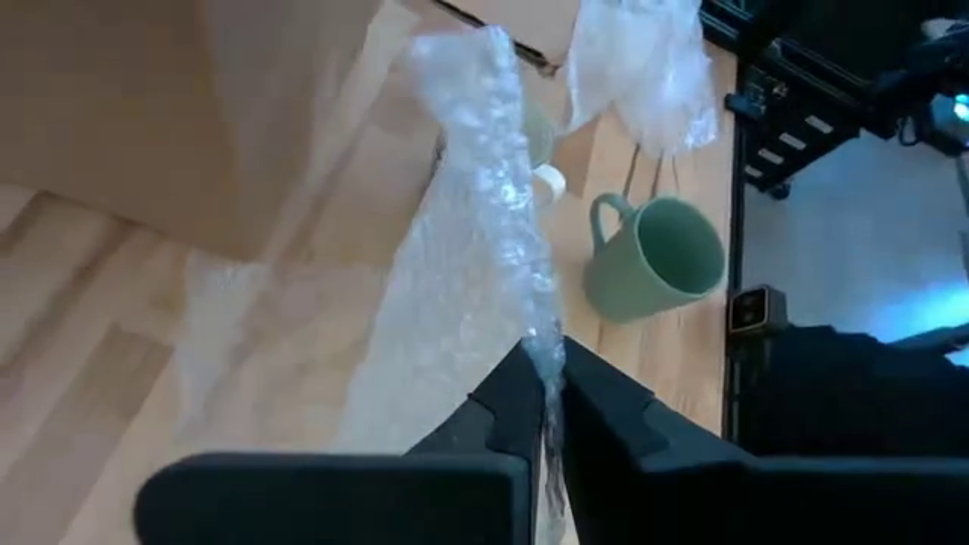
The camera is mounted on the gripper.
Question: i wonder if the green mug @ (627, 288) is wider than 200 millimetres
Answer: no

